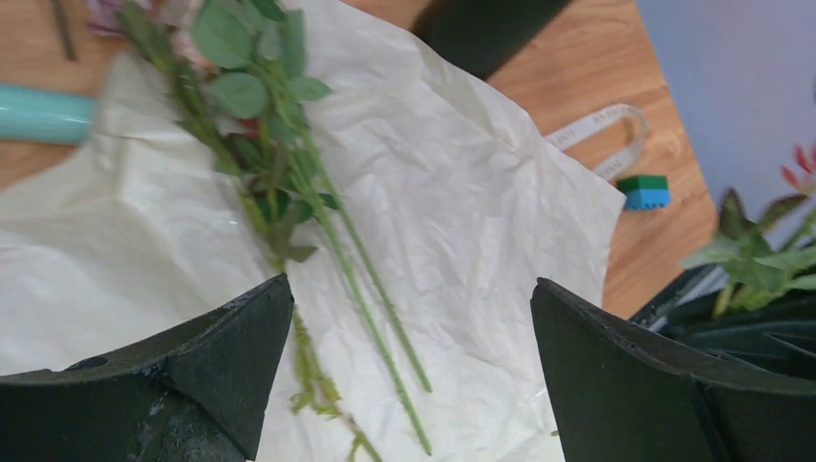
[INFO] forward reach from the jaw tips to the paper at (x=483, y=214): 21 cm
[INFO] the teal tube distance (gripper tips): 27 cm
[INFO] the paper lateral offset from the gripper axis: right 7 cm
